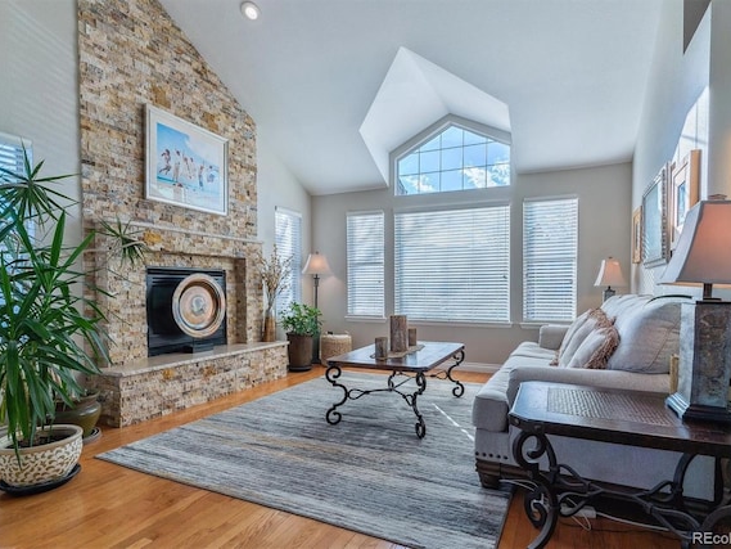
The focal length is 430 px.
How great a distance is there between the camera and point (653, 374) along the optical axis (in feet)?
6.96

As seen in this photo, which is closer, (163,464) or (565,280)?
(163,464)

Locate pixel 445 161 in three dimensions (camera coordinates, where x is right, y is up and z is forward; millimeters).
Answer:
(1079, 1534, 5783)

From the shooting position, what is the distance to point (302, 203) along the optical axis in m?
6.42

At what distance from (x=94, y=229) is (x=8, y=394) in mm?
1744

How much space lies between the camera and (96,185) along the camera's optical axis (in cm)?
365

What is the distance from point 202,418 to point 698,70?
4.18 metres

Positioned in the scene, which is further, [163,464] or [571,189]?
[571,189]

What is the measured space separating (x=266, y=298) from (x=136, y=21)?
3.21m

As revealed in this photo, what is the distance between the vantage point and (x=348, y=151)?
5515mm

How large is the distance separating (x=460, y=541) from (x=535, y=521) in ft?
1.29

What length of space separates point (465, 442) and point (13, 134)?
3991mm

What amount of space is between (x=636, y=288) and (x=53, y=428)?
5090mm

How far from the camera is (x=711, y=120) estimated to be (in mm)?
2175

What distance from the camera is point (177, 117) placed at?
4348mm

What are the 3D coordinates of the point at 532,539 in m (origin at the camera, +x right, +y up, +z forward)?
(0.75, -1.18, 1.90)

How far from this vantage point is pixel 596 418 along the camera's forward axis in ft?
5.26

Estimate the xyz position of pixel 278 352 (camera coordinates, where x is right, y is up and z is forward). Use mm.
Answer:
(-1046, -937, 5100)

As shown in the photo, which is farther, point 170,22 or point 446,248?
point 446,248

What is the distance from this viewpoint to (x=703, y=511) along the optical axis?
6.33 feet

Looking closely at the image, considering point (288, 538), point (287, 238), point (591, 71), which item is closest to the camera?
point (288, 538)

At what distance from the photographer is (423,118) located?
5653mm

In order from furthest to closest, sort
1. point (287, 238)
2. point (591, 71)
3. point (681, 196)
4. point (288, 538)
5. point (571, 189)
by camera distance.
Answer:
point (287, 238) → point (571, 189) → point (591, 71) → point (681, 196) → point (288, 538)
